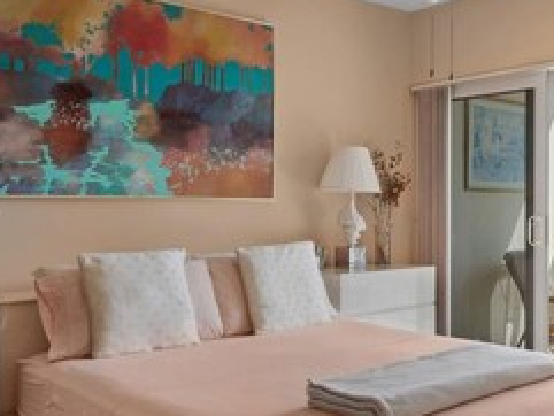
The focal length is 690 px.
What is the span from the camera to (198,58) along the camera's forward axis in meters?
4.19

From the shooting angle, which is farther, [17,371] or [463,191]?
[463,191]

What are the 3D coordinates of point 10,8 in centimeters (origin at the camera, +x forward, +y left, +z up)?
(368, 121, 95)

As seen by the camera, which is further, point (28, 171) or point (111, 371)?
point (28, 171)

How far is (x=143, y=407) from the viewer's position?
2.38 meters

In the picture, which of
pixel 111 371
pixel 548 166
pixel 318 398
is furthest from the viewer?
pixel 548 166

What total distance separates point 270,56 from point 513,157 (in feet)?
5.64

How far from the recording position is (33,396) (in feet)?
10.3

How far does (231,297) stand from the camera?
3651 mm

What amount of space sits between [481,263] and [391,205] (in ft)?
2.51

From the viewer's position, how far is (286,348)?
3.16 meters

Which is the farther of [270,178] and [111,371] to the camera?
[270,178]

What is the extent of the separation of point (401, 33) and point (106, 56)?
2220 millimetres

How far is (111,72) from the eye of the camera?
394 cm

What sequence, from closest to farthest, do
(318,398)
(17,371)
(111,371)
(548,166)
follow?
(318,398), (111,371), (17,371), (548,166)

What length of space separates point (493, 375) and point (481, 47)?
294cm

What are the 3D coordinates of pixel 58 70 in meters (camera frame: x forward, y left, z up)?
(3.80, 1.04, 0.69)

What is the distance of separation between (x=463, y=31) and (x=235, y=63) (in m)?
1.62

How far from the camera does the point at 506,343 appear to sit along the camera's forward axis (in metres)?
4.57

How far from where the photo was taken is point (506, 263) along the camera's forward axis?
14.9 feet

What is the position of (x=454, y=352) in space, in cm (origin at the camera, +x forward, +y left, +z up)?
(263, -70, -57)

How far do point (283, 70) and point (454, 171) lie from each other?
1376mm

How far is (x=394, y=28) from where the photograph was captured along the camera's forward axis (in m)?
5.09
